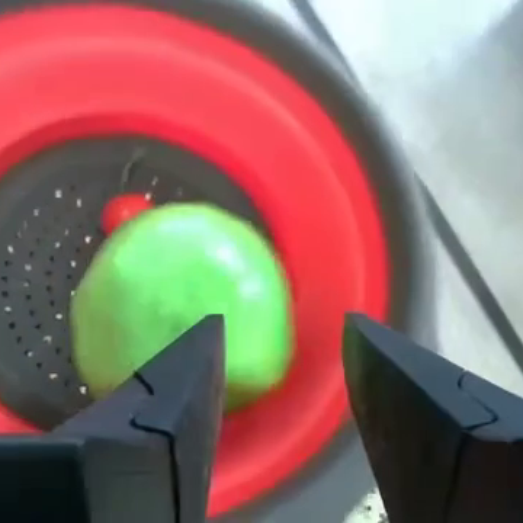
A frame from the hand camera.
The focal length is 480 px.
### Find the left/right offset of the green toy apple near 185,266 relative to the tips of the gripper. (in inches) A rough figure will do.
left: 1 inch

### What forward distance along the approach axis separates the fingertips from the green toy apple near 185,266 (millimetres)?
36 millimetres

